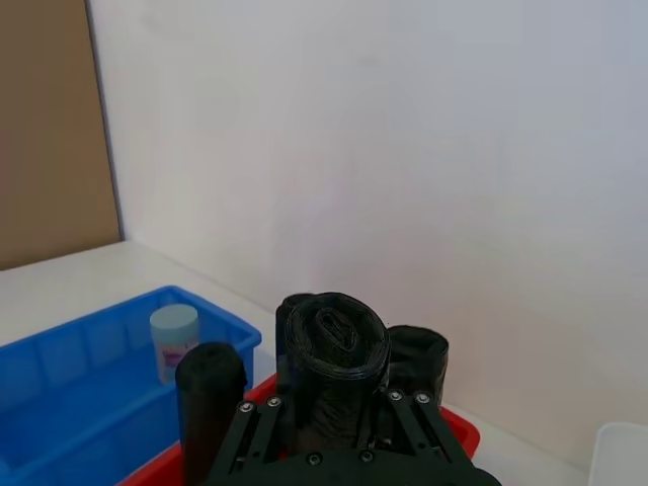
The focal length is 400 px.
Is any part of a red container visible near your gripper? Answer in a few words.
Yes, a red container is visible.
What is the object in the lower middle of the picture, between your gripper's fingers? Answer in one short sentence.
It is a roll of shiny black plastic that looks like bin bags.
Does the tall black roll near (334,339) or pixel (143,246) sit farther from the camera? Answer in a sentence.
Pixel (143,246) sits farther back.
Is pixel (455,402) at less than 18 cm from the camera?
no
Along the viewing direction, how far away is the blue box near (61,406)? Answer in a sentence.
It's roughly 40.7 cm from the lens.
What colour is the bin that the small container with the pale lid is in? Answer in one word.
Blue
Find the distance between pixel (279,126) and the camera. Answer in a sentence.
It's about 49.8 cm away.
